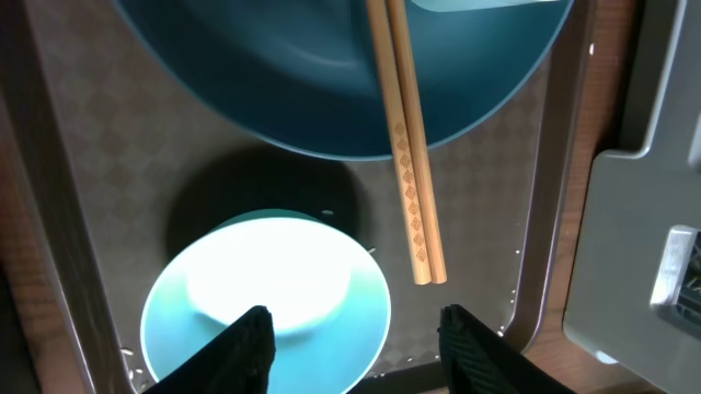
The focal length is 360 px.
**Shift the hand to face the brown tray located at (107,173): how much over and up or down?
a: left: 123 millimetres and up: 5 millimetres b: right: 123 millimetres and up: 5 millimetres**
a

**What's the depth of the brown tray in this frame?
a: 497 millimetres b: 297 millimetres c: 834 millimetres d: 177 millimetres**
d

